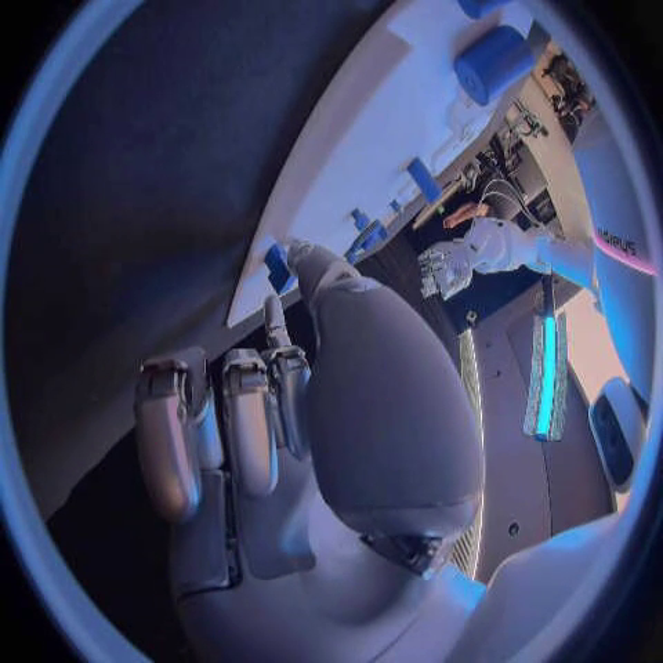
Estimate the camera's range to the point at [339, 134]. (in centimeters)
Roughly 6.6 centimeters.
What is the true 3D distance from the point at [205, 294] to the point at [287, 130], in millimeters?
Roughly 105 millimeters.
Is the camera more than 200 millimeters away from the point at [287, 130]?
No.
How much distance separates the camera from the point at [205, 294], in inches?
Roughly 4.8 inches.
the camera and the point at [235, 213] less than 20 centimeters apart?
Yes.
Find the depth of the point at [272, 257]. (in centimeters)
Roughly 12.7 centimeters.
